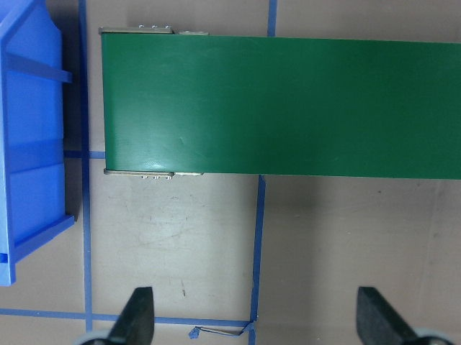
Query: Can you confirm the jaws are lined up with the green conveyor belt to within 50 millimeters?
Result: No
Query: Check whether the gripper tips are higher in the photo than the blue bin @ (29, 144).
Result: No
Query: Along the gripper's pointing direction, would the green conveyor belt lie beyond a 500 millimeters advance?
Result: No
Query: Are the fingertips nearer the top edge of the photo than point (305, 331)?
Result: Yes
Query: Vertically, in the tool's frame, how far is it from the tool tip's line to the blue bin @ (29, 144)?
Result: Up by 66 millimeters
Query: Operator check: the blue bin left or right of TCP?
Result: Left
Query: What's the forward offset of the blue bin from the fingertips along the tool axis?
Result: 212 millimeters
